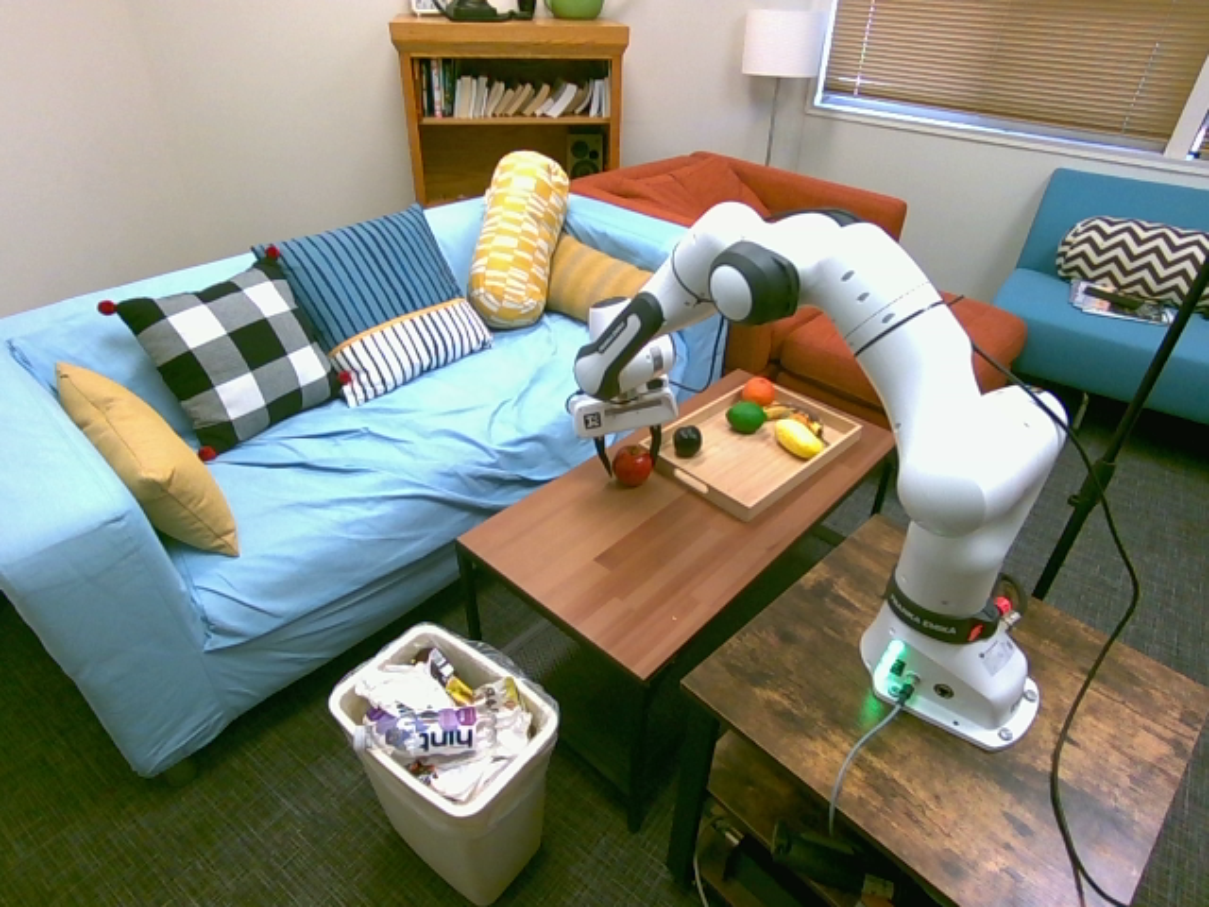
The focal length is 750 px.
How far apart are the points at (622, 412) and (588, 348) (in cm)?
22.3
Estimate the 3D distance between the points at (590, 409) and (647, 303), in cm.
35.2
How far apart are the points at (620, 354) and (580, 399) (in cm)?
26.0
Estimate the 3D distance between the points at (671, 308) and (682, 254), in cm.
7.8
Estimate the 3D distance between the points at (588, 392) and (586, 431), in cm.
18.7
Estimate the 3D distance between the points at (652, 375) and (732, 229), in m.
0.35
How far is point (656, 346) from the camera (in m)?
1.25
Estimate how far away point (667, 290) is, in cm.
106.6
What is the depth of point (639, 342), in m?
1.12
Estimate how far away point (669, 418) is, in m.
1.43
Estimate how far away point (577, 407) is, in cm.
139.0
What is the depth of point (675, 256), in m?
1.05
